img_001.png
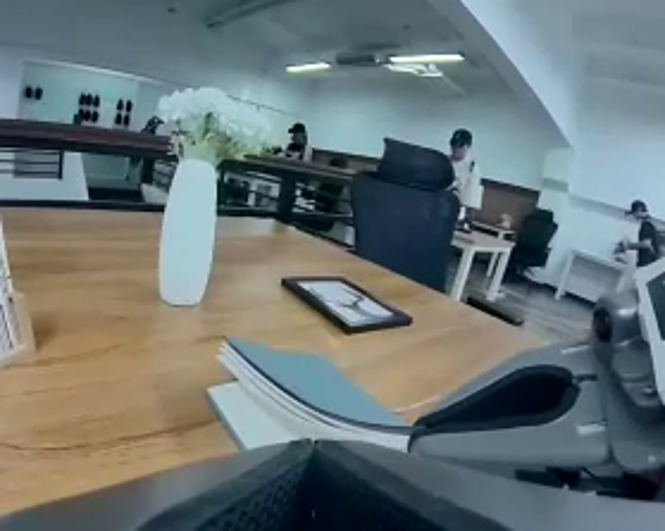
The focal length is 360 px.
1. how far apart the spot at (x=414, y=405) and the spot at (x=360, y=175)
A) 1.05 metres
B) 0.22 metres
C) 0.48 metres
A) 1.05 metres
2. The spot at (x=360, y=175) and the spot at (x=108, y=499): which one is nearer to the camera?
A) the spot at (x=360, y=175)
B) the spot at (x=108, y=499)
B) the spot at (x=108, y=499)
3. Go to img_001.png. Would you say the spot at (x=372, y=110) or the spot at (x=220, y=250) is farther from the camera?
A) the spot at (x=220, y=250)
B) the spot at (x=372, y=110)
B) the spot at (x=372, y=110)
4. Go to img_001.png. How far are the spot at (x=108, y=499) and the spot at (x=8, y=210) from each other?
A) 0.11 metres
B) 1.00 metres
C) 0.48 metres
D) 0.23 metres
B) 1.00 metres
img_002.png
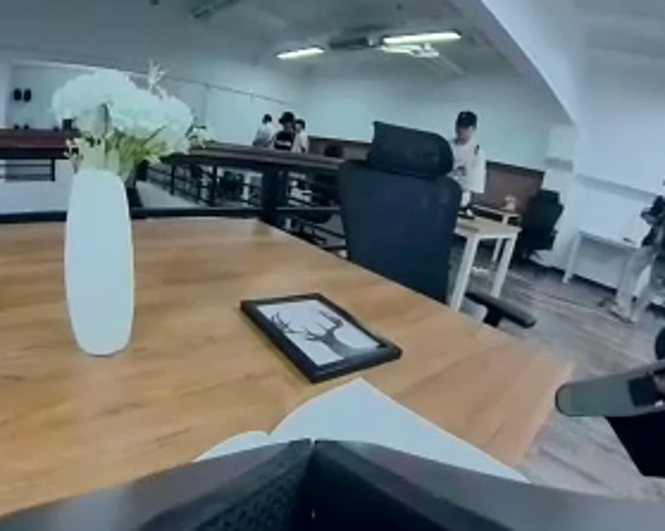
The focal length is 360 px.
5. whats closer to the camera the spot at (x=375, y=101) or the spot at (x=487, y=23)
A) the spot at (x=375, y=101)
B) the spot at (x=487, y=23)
B) the spot at (x=487, y=23)
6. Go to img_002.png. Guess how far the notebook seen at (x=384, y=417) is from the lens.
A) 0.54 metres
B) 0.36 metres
B) 0.36 metres
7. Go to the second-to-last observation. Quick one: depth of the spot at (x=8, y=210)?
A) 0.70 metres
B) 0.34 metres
A) 0.70 metres
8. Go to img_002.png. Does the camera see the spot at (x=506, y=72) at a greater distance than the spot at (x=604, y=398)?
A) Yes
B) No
A) Yes
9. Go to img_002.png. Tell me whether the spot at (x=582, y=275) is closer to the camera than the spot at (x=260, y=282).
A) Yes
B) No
B) No
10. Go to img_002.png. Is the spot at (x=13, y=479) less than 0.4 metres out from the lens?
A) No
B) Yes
B) Yes
